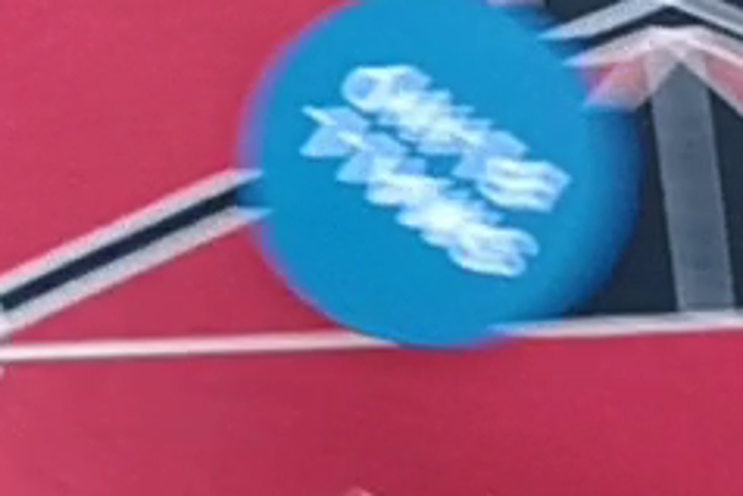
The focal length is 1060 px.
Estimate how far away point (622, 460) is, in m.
0.139
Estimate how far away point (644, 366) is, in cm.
14.1
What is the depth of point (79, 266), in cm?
13.5
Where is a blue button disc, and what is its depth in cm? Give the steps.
Position in the image: (451, 191)
Edges: (257, 168), (635, 168)
Span in the image = 635 − 257 = 378 px
Real span ≈ 5.2 cm
Distance from the camera = focal length × real span / span in the image = 1060 × 5.2 / 378 = 14.6 cm
